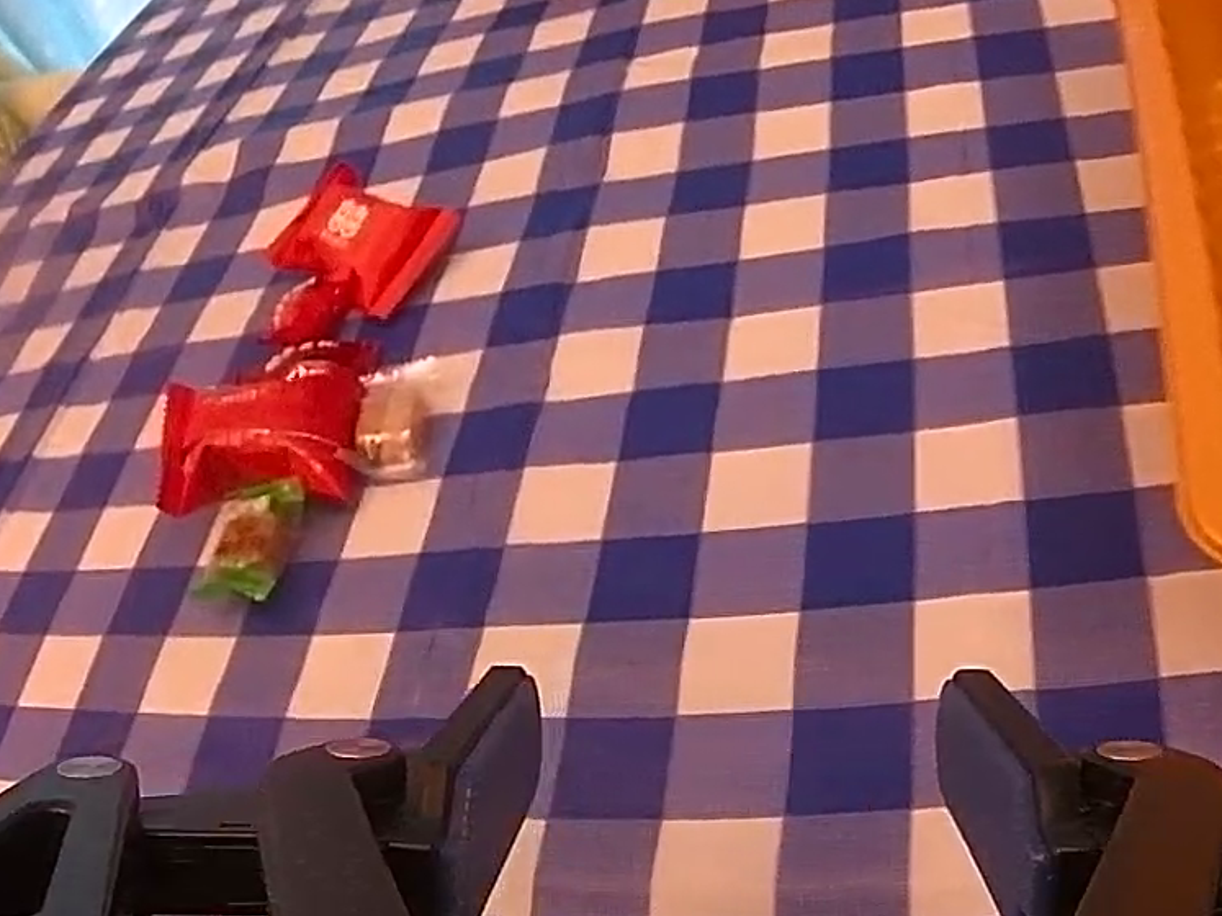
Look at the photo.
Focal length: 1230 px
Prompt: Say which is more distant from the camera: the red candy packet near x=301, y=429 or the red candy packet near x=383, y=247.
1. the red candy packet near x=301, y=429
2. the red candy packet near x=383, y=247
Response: 2

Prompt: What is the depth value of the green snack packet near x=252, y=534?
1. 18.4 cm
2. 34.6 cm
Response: 2

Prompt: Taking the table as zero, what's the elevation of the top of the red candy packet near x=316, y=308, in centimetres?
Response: 1.6 cm

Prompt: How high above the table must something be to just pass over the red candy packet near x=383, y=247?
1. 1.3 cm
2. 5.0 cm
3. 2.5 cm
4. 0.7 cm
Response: 3

